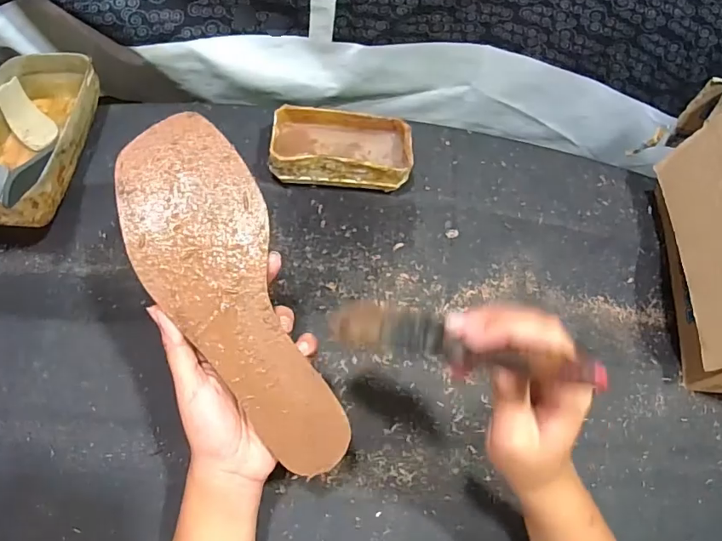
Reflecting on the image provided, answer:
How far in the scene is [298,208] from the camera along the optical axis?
1.603 feet

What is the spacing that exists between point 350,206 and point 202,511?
305 mm

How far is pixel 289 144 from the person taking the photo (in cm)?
49.2

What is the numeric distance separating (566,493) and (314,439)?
0.162 meters

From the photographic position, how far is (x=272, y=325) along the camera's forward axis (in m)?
0.309

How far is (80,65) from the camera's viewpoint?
0.435 m

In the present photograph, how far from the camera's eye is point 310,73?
2.233 feet

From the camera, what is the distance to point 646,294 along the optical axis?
549 millimetres

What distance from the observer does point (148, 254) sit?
0.943ft

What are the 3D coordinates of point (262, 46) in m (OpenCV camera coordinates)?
(-0.118, -0.298, 0.635)

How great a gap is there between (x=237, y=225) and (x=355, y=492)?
0.758 ft

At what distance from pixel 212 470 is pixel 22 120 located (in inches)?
16.41

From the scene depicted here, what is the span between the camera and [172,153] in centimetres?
30.0

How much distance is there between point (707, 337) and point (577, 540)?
26.1 centimetres

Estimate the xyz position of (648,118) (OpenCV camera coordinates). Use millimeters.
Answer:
(460, -259, 727)

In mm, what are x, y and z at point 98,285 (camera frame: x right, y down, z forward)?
(-242, 8, 447)

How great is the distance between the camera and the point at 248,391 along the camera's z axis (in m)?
0.303

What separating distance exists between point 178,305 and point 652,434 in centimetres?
45.1
